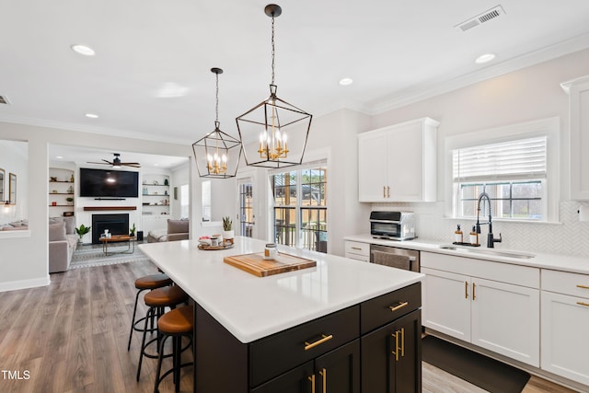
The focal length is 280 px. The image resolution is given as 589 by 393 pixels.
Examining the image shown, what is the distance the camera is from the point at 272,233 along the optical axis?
514 cm

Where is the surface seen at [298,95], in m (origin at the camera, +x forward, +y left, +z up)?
(3.51, -0.05, 1.26)

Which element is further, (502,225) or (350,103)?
(350,103)

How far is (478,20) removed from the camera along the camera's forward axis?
2080 mm

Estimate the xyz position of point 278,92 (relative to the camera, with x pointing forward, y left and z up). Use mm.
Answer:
(3424, 195, 1261)

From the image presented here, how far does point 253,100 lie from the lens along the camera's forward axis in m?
3.68

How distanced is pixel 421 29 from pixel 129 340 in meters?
3.72

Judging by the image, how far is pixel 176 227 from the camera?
22.1 ft

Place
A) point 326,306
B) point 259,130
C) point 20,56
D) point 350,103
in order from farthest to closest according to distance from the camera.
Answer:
point 259,130 > point 350,103 > point 20,56 > point 326,306

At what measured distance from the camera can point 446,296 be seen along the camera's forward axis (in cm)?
260

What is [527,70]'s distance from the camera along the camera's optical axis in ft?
8.47

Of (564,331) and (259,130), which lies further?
(259,130)

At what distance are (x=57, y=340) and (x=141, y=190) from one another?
26.4ft

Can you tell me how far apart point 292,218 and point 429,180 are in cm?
226

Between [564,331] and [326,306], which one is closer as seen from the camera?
[326,306]

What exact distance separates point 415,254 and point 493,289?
683 millimetres

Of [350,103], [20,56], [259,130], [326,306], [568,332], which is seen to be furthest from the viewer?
[259,130]

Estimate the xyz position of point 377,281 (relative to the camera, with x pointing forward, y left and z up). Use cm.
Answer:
(161, -47, -48)

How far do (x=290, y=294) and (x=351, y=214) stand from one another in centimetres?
245

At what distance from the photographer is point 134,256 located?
691 centimetres

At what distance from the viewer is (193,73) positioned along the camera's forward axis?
2.89 m

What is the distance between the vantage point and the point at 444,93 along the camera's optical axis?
3178mm

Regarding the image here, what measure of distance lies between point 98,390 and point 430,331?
9.63 ft
